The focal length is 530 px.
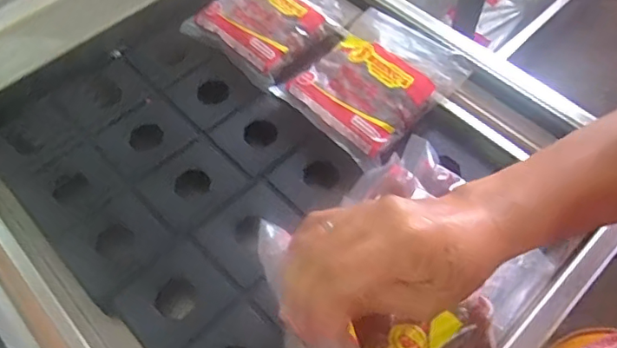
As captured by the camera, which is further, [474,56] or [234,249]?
[474,56]

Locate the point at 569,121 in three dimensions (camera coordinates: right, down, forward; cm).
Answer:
(26.5, -5.4, 53.8)

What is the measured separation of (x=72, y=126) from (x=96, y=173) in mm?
72

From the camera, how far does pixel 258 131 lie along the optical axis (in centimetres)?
56.3

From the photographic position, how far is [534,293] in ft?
1.486

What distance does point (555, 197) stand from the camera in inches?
11.79

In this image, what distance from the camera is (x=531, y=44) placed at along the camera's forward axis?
1.763 m

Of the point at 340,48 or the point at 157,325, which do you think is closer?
the point at 157,325

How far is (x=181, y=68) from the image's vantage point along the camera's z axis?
61.9cm

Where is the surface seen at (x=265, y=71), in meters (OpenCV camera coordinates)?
(-0.049, -0.115, 0.586)

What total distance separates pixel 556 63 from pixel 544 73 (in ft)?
0.161

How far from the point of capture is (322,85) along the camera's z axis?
55.9 cm

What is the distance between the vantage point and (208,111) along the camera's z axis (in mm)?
584

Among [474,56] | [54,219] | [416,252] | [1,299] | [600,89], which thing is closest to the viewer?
[416,252]

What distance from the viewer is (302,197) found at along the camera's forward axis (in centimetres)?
52.8

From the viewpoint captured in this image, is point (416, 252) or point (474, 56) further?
point (474, 56)

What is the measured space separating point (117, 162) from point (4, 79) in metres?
0.161

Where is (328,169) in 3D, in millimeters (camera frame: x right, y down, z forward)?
(20, -5, 535)

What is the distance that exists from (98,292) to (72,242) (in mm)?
59

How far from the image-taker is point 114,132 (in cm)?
56.9

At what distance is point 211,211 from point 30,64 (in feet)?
0.887

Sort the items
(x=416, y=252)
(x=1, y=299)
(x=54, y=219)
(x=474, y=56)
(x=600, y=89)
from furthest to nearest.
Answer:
(x=600, y=89) → (x=474, y=56) → (x=54, y=219) → (x=1, y=299) → (x=416, y=252)

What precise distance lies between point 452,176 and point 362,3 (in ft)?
0.880
